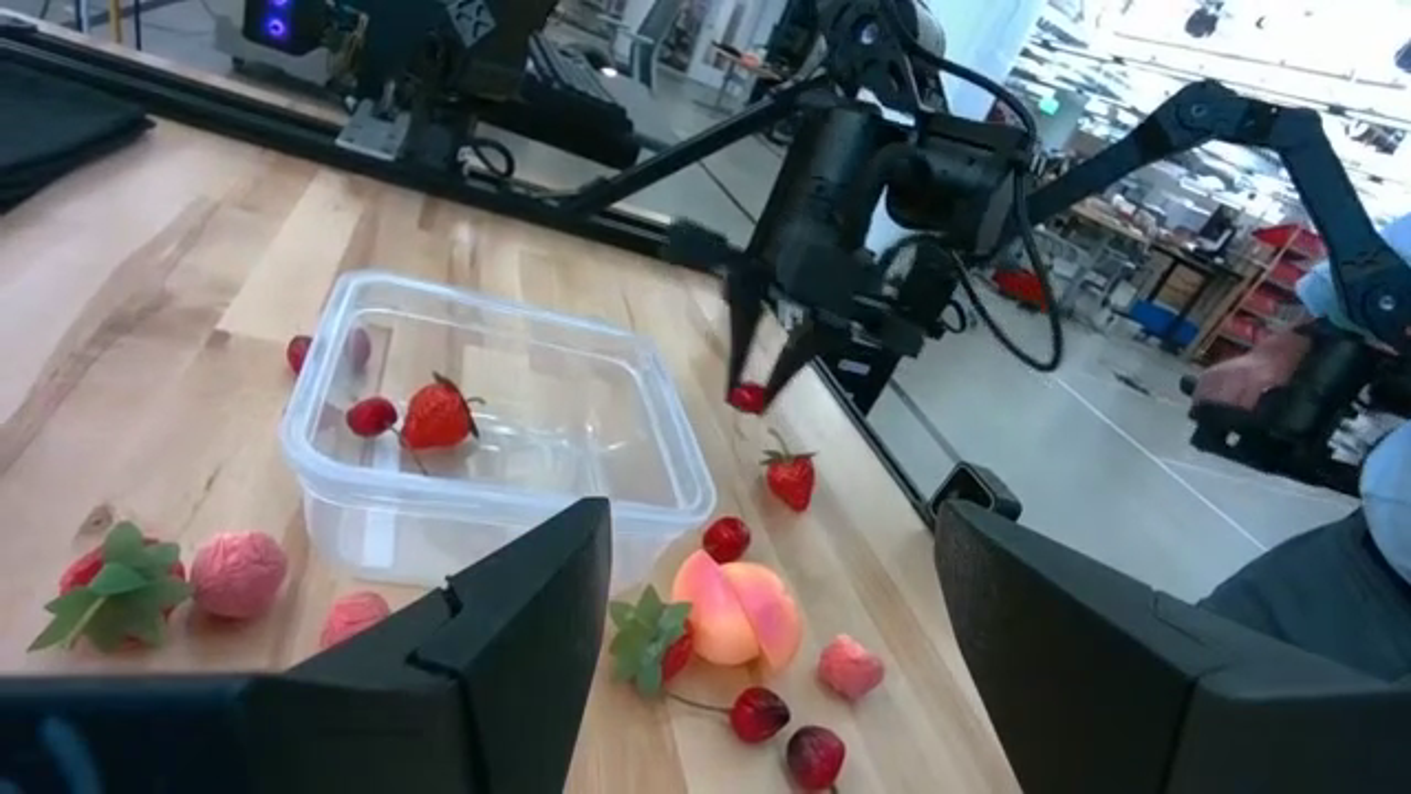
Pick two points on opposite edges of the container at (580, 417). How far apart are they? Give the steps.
True span ~ 16.6 cm
Edges: (290, 405), (713, 504)
Span in pixels = sqrt((713 - 290)**2 + (504 - 405)**2) = 434 px
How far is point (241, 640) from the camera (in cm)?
24.6
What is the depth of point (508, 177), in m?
0.701
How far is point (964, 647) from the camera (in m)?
0.096
